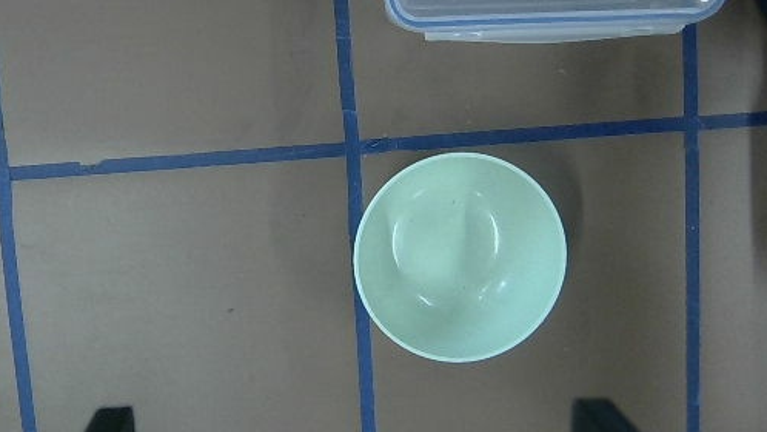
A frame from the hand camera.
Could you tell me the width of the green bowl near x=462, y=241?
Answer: 13.2 cm.
